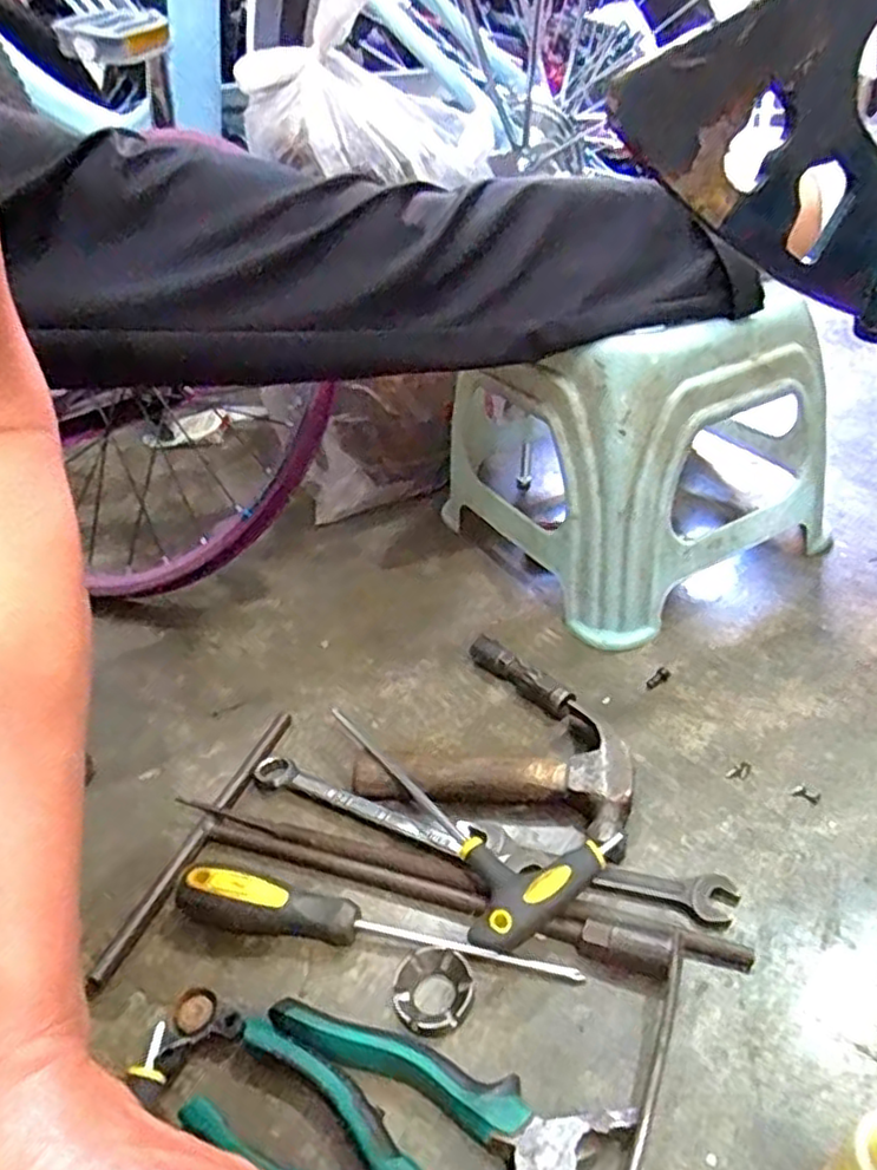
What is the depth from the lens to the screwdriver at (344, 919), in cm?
40.7
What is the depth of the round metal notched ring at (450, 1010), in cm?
39.0
